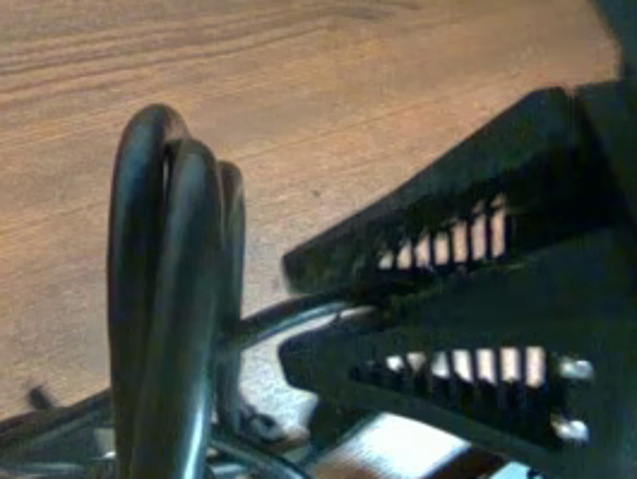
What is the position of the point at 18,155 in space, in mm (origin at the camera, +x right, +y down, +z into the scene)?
(-168, -47, 416)

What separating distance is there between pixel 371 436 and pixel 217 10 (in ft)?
0.981

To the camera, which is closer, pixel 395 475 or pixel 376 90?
pixel 395 475

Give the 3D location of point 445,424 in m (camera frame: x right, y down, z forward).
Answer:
(0.028, 0.043, 0.190)

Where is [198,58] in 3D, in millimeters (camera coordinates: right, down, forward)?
(-80, -119, 507)

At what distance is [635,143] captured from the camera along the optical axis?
0.577 feet

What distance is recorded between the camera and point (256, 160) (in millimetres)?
515

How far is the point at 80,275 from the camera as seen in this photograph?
421mm

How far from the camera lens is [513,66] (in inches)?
27.63

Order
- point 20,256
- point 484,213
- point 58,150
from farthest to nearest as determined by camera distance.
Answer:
point 58,150 > point 20,256 > point 484,213

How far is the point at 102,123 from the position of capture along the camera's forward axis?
45.4cm

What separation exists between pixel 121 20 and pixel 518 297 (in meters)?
0.388

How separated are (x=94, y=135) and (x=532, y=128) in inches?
12.41

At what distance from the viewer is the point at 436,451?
1.786ft

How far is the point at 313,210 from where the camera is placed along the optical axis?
533mm

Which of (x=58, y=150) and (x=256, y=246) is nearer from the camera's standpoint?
(x=58, y=150)

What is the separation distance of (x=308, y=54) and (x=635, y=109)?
15.95 inches

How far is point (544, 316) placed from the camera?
0.511ft

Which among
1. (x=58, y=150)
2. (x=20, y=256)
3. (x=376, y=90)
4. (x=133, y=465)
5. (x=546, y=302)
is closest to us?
(x=133, y=465)

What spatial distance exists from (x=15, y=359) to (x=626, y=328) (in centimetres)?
32.4

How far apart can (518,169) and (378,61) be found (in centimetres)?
43.0

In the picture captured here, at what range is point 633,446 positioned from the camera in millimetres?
167

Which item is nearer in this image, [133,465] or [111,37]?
[133,465]
